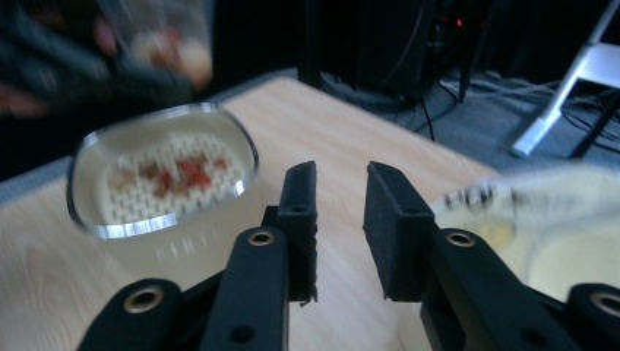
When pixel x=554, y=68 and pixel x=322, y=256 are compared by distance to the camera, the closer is pixel x=322, y=256.
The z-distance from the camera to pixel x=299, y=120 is 53.2 centimetres.
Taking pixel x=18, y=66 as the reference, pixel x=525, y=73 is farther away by 166.1 centimetres.
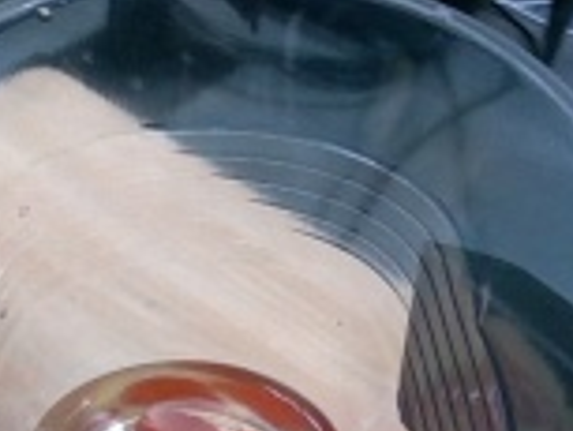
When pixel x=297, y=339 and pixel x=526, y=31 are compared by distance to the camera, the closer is pixel x=297, y=339.
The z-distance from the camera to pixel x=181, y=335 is 16.3 centimetres.
